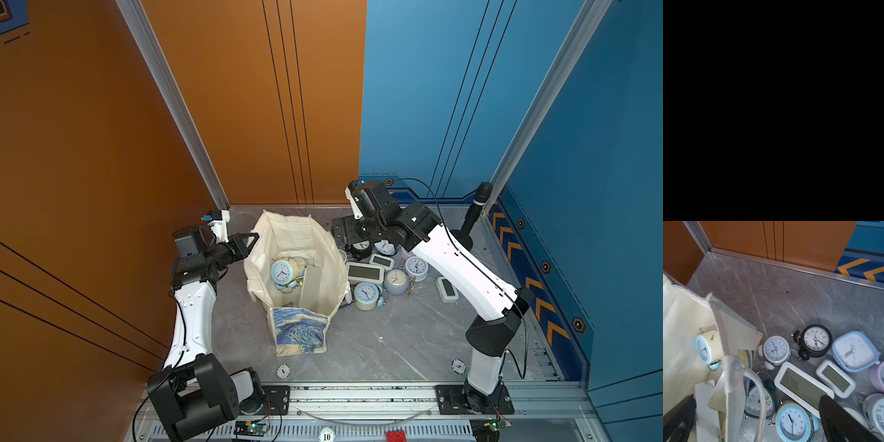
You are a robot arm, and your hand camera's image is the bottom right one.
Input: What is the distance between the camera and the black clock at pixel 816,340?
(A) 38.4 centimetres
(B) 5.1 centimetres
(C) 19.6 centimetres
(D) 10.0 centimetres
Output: (A) 38.4 centimetres
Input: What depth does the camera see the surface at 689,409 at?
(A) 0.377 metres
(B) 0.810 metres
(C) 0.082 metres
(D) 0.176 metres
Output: (C) 0.082 metres
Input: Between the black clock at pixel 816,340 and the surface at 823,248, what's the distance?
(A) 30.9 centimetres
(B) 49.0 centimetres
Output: (A) 30.9 centimetres
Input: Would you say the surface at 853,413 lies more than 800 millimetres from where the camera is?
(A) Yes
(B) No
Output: (B) No
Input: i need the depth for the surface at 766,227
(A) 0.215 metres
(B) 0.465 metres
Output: (B) 0.465 metres
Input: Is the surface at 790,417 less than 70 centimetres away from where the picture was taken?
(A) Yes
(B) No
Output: (A) Yes
